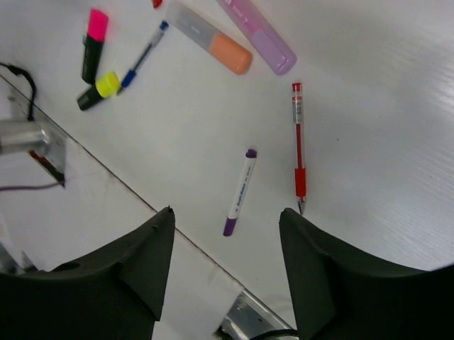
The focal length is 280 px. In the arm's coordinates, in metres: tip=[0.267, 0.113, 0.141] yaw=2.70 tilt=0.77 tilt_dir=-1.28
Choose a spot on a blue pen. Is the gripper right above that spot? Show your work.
Blue pen: at (158, 35)
Where the gripper would land: (315, 153)
Gap right in the image ≈ -0.198 m
Gap up in the image ≈ 0.124 m
Image right, in the arm's axes = (cos(yaw), sin(yaw)) = (cos(2.70), sin(2.70)) = (-0.904, 0.427)
Image up, in the arm's axes = (-sin(yaw), cos(yaw)) = (-0.427, -0.904)
Move = gap right × image right + gap up × image up = -0.198 × (-0.904, 0.427) + 0.124 × (-0.427, -0.904) = (0.126, -0.197) m
Target = tip + move = (0.267, 0.113) + (0.126, -0.197) = (0.393, -0.084) m
Distance to move = √(0.126² + (-0.197)²) = 0.234 m
Lined up (within 0.02 m)? 0.234 ≥ 0.02, so no
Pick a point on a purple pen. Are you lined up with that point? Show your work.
Purple pen: at (251, 155)
Where the gripper would land: (315, 153)
Gap right in the image ≈ -0.070 m
Gap up in the image ≈ -0.010 m
Image right, in the arm's axes = (cos(yaw), sin(yaw)) = (cos(2.70), sin(2.70)) = (-0.904, 0.427)
Image up, in the arm's axes = (-sin(yaw), cos(yaw)) = (-0.427, -0.904)
Move = gap right × image right + gap up × image up = -0.070 × (-0.904, 0.427) + (-0.010) × (-0.427, -0.904) = (0.068, -0.021) m
Target = tip + move = (0.267, 0.113) + (0.068, -0.021) = (0.335, 0.092) m
Distance to move = √(0.068² + (-0.021)²) = 0.071 m
Lined up (within 0.02 m)? 0.071 ≥ 0.02, so no
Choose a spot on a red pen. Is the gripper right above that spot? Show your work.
Red pen: at (300, 171)
Where the gripper would land: (315, 153)
Gap right in the image ≈ -0.012 m
Gap up in the image ≈ -0.019 m
Image right, in the arm's axes = (cos(yaw), sin(yaw)) = (cos(2.70), sin(2.70)) = (-0.904, 0.427)
Image up, in the arm's axes = (-sin(yaw), cos(yaw)) = (-0.427, -0.904)
Move = gap right × image right + gap up × image up = -0.012 × (-0.904, 0.427) + (-0.019) × (-0.427, -0.904) = (0.019, 0.012) m
Target = tip + move = (0.267, 0.113) + (0.019, 0.012) = (0.286, 0.125) m
Distance to move = √(0.019² + 0.012²) = 0.022 m
Lined up (within 0.02 m)? 0.022 ≥ 0.02, so no
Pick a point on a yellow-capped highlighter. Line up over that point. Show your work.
Yellow-capped highlighter: at (106, 86)
Where the gripper would land: (315, 153)
Gap right in the image ≈ -0.299 m
Gap up in the image ≈ 0.064 m
Image right, in the arm's axes = (cos(yaw), sin(yaw)) = (cos(2.70), sin(2.70)) = (-0.904, 0.427)
Image up, in the arm's axes = (-sin(yaw), cos(yaw)) = (-0.427, -0.904)
Move = gap right × image right + gap up × image up = -0.299 × (-0.904, 0.427) + 0.064 × (-0.427, -0.904) = (0.243, -0.186) m
Target = tip + move = (0.267, 0.113) + (0.243, -0.186) = (0.510, -0.073) m
Distance to move = √(0.243² + (-0.186)²) = 0.306 m
Lined up to begin with (within 0.02 m)? 0.306 ≥ 0.02, so no
